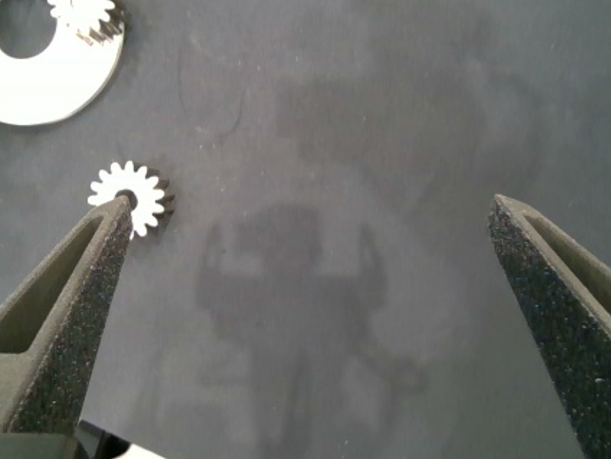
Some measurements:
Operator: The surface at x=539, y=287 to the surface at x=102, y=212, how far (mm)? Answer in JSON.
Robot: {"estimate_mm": 103}
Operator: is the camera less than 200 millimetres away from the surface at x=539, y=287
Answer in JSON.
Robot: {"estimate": true}
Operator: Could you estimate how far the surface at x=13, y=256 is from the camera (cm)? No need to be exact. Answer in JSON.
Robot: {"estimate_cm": 32}
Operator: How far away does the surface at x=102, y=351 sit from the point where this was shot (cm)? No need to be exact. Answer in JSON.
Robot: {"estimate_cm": 33}
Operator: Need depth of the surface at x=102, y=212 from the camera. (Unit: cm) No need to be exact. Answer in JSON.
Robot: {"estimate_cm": 11}
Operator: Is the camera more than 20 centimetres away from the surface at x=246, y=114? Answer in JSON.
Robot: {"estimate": true}
